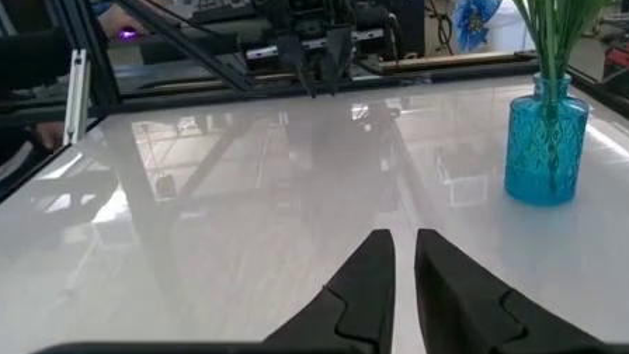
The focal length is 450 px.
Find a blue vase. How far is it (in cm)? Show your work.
Pixel: (548, 115)
Edge pixels: (536, 204), (553, 82)
Size in pixels = √((553 - 536)² + (204 - 82)²) = 123 px
True size ≈ 10.7 cm
Depth = focal length × true size / size in pixels = 450 × 10.7 / 123 = 39.1 cm
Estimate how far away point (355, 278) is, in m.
0.077
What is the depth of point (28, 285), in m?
0.358
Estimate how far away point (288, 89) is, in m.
0.737
